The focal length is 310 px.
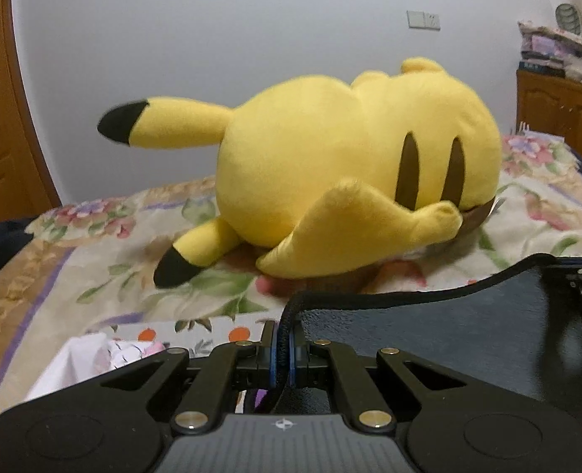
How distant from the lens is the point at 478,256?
0.371m

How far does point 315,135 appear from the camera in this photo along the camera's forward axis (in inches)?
12.28

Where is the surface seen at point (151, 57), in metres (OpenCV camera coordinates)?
(-0.615, -0.810, 1.118)

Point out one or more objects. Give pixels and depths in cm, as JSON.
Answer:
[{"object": "big yellow plush toy", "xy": [345, 167], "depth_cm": 31.5}, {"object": "floral bedspread", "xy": [52, 268], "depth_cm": 42.0}, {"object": "white cloth", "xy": [86, 359], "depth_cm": 16.3}, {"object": "dark grey-blue towel", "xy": [449, 334], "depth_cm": 18.7}]

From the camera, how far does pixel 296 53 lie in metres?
1.184

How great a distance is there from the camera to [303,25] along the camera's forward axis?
1.118 metres

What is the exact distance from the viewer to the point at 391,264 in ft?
1.197

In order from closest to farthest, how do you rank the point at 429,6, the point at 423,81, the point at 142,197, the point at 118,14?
the point at 423,81 < the point at 142,197 < the point at 118,14 < the point at 429,6

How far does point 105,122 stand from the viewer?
0.312 meters

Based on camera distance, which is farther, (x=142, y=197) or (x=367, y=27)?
(x=367, y=27)

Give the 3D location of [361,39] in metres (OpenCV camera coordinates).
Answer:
(0.315, -0.881, 1.162)

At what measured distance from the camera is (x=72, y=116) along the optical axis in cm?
118.7

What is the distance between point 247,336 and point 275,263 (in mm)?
86

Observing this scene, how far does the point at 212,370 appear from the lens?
0.263ft

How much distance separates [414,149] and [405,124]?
3.3 cm

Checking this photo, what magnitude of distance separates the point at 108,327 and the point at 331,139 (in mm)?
326

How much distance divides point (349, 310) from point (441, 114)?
0.916 ft

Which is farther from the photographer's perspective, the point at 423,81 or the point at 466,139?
the point at 423,81
